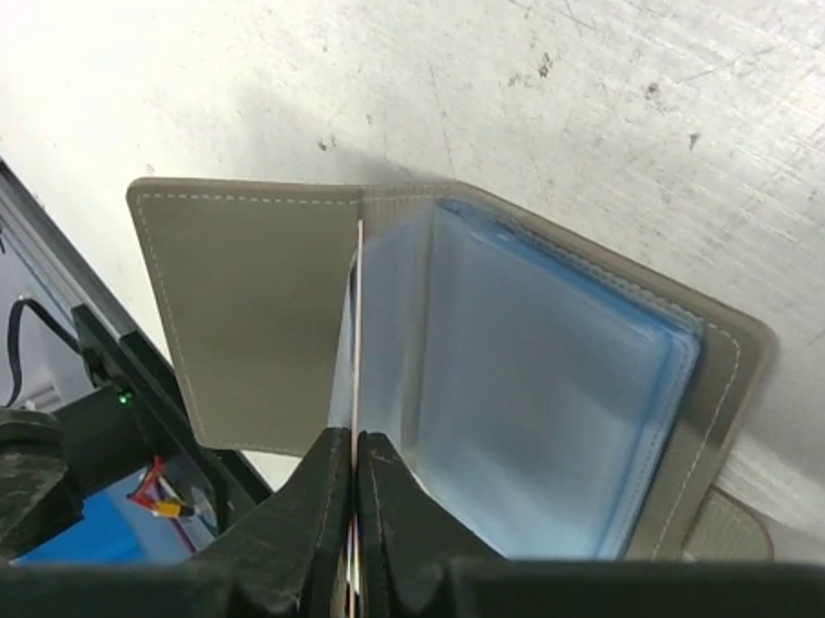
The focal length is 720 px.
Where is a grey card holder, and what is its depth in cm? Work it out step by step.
Position in the image: (559, 390)
Opposite edges: (142, 244), (722, 457)
Size in the image = √((722 - 142)² + (457 - 244)²) = 618 px
True size ≈ 14.0 cm
Distance from the camera = focal length × true size / size in the image = 720 × 14.0 / 618 = 16.3 cm
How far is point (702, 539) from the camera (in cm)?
16.0
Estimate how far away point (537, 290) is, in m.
0.159
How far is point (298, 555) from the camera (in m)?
0.080
